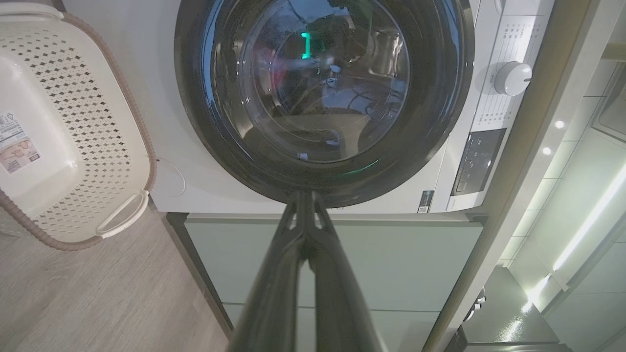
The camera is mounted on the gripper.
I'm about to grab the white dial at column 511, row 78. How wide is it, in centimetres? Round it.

About 6 cm.

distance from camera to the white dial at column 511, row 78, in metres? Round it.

About 0.39 m.

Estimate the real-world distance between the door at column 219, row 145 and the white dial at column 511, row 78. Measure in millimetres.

About 528 mm.

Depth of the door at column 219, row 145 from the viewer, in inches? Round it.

About 18 in.

